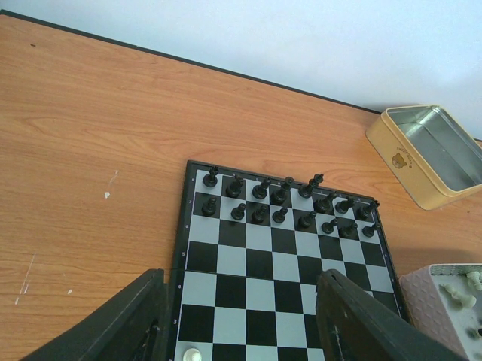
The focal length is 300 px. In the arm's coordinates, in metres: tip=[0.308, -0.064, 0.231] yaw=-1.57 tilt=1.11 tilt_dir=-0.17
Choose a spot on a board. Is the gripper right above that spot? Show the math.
Board: at (245, 276)
Spot straight below the gripper: below the image
Gap right in the image ≈ 0.068 m
Gap up in the image ≈ 0.079 m
Image right, in the arm's axes = (cos(yaw), sin(yaw)) = (cos(-1.57), sin(-1.57)) = (0.001, -1.000)
Image up, in the arm's axes = (-sin(yaw), cos(yaw)) = (1.000, 0.001)
Move = gap right * image right + gap up * image up = 0.068 * (0.001, -1.000) + 0.079 * (1.000, 0.001) = (0.079, -0.068) m
New position = tip + move = (0.308, -0.064) + (0.079, -0.068) = (0.387, -0.132) m
Distance to move = sqrt(0.079^2 + (-0.068)^2) = 0.104 m
Lined up (within 0.02 m)? 0.104 >= 0.02, so no
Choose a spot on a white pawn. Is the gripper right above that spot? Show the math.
White pawn: at (468, 301)
Spot straight below the gripper: below the image
Gap right in the image ≈ 0.387 m
Gap up in the image ≈ 0.082 m
Image right, in the arm's axes = (cos(yaw), sin(yaw)) = (cos(-1.57), sin(-1.57)) = (0.001, -1.000)
Image up, in the arm's axes = (-sin(yaw), cos(yaw)) = (1.000, 0.001)
Move = gap right * image right + gap up * image up = 0.387 * (0.001, -1.000) + 0.082 * (1.000, 0.001) = (0.082, -0.387) m
New position = tip + move = (0.308, -0.064) + (0.082, -0.387) = (0.390, -0.451) m
Distance to move = sqrt(0.082^2 + (-0.387)^2) = 0.396 m
Lined up (within 0.02 m)? 0.396 >= 0.02, so no
